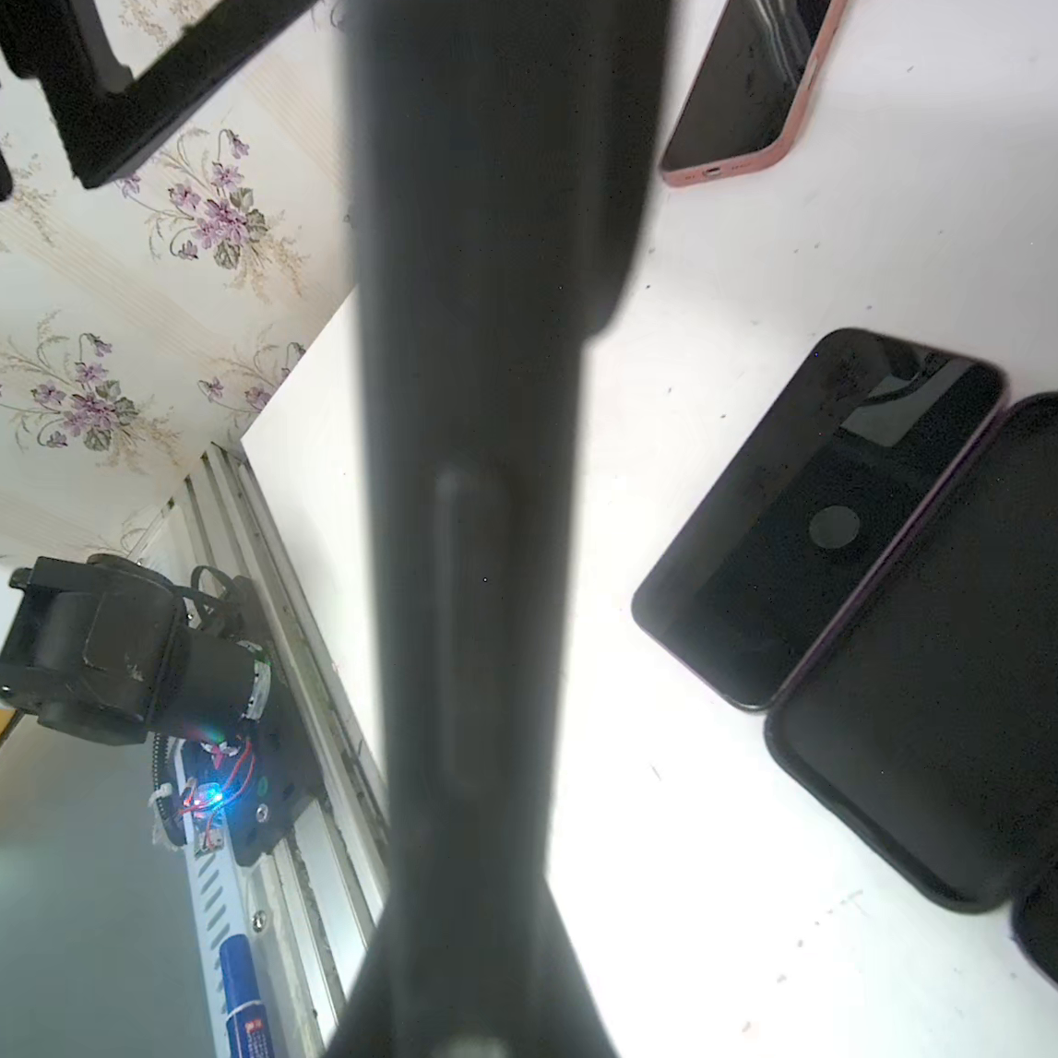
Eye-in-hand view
**Moving the dark phone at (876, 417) away from the photo's centre by pushing: which side is the pusher on, right or left?
a: left
b: right**
a: left

**Would tapping the dark phone from the right move it closer to the middle of the image?
a: no
b: yes**
b: yes

